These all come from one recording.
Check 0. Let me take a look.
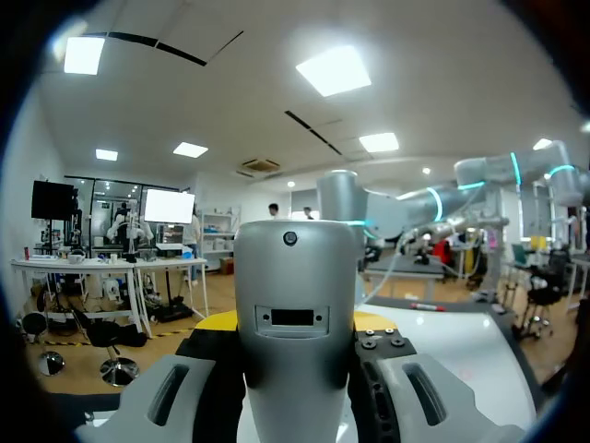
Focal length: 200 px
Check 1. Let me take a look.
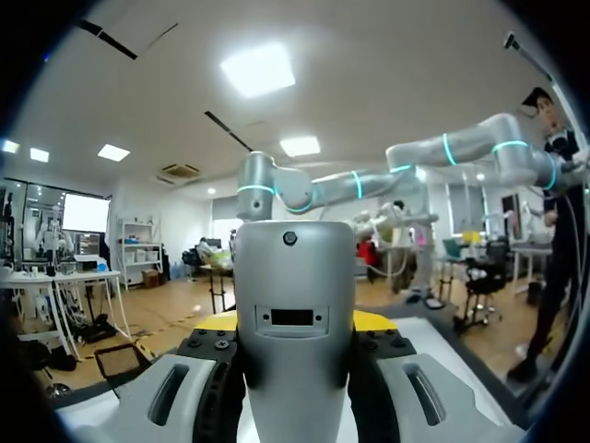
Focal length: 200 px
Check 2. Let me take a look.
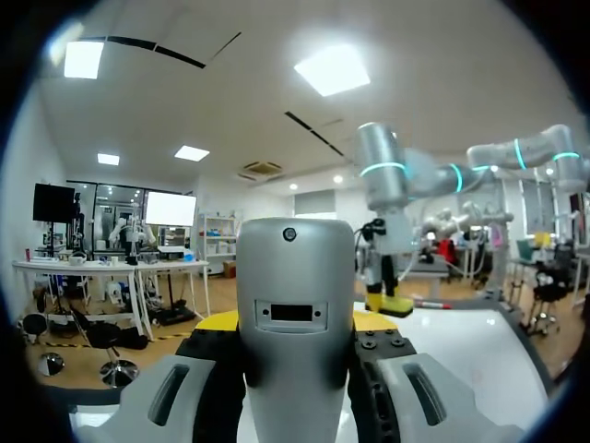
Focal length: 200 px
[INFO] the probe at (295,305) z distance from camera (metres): 0.07
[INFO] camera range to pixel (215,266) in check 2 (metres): 4.53
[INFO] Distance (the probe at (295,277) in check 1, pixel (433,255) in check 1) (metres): 2.26
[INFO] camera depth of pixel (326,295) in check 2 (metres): 0.07
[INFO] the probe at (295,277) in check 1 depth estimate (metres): 0.07
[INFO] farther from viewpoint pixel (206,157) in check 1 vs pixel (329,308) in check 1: pixel (206,157) in check 1
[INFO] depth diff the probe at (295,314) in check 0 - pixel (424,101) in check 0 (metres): -1.62
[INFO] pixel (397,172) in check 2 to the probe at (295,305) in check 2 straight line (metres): 0.36
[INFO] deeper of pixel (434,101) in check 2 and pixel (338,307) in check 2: pixel (434,101) in check 2
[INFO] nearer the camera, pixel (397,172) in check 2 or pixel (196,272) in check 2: pixel (397,172) in check 2
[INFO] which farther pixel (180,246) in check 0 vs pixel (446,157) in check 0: pixel (446,157) in check 0
